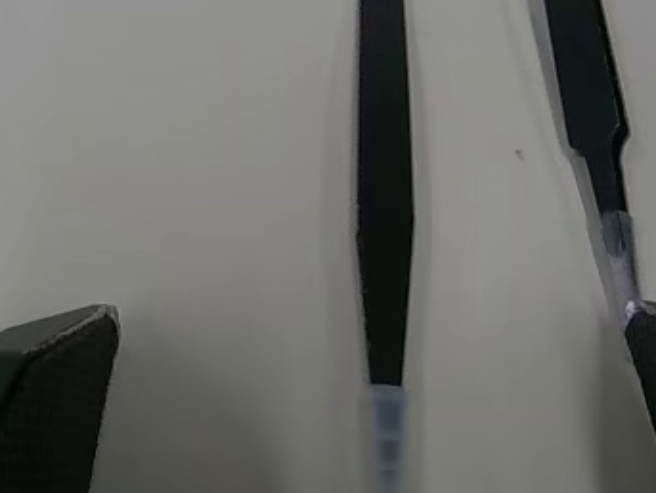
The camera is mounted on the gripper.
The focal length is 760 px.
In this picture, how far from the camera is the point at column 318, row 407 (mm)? about 102 mm
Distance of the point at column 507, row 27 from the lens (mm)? about 141 mm
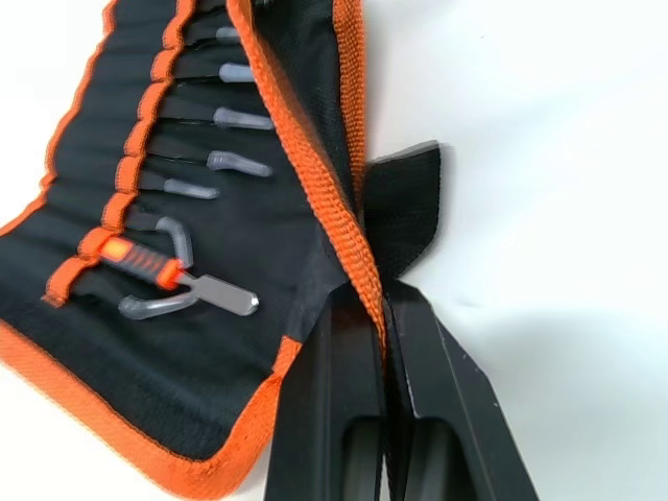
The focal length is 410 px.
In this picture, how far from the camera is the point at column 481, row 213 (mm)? about 104 mm
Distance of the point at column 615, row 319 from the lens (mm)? about 88 mm
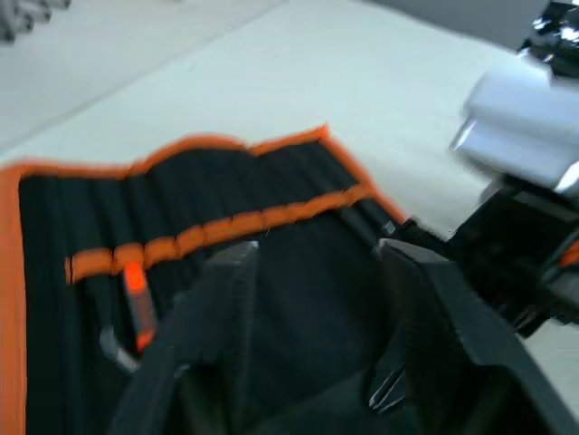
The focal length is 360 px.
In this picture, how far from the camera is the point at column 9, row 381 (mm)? about 120 mm
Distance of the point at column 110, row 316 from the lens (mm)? about 145 mm
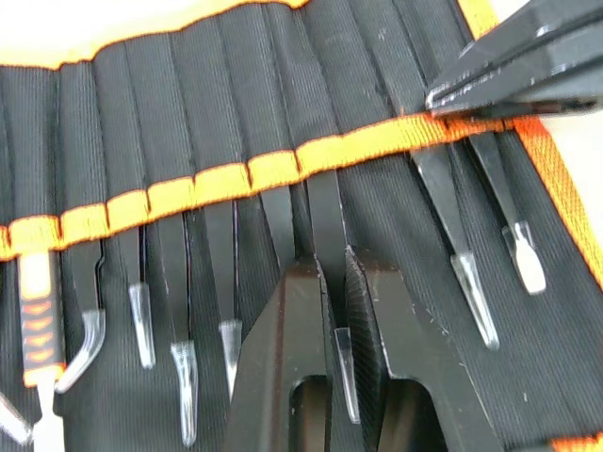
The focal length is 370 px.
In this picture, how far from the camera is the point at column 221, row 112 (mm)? about 118 mm
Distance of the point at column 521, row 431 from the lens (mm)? about 90 mm
